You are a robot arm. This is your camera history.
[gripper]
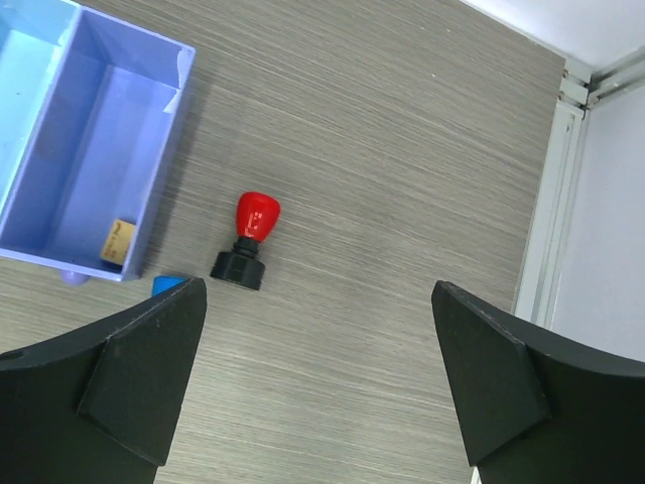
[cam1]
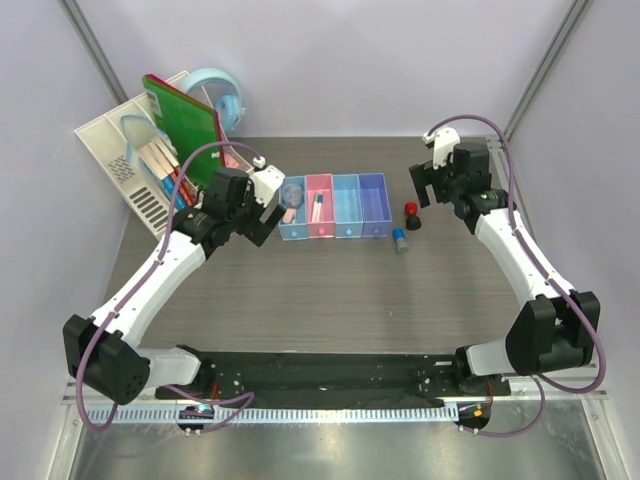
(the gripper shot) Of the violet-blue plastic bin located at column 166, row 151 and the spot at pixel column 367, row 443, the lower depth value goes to the violet-blue plastic bin located at column 166, row 151.
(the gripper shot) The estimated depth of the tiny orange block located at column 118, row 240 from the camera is 29.8 centimetres.
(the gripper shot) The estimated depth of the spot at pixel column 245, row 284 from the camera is 29.9 centimetres.
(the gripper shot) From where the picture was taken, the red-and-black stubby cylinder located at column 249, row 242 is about 31.3 centimetres away.
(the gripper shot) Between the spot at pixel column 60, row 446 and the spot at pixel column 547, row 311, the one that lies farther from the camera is the spot at pixel column 547, row 311.
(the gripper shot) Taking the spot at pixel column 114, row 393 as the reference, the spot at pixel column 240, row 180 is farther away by 25.8 centimetres.
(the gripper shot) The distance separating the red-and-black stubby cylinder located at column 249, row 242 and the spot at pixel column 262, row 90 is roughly 14.4 centimetres.
